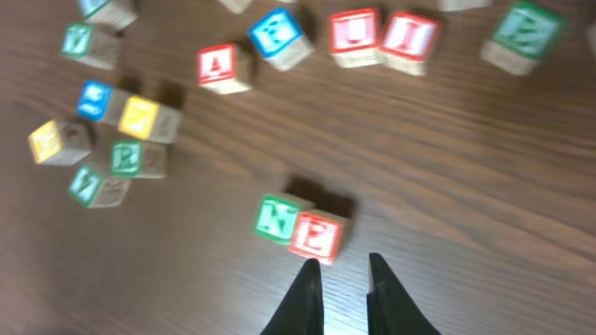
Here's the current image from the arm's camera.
For grasp planning: is the width of the red-framed cube near (354,24) less than 80 mm?
yes

To move the green-framed cube near (282,205) onto the spot where the red-framed cube near (354,24) is, which way and how far in camera left/right, up/down and forward/back? (in millimeters) Roughly is fine. Use signs: + is right and up and forward.
[+51, +127, -4]

